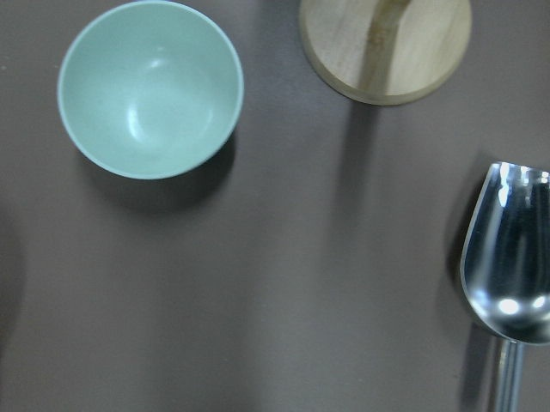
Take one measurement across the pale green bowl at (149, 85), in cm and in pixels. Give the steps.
Real size ≈ 13.6 cm
Edge pixels: (58, 90), (242, 90)
Size in pixels = 242 − 58 = 184 px
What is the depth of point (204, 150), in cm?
30.9
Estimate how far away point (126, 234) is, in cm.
33.8
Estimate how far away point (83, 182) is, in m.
0.342
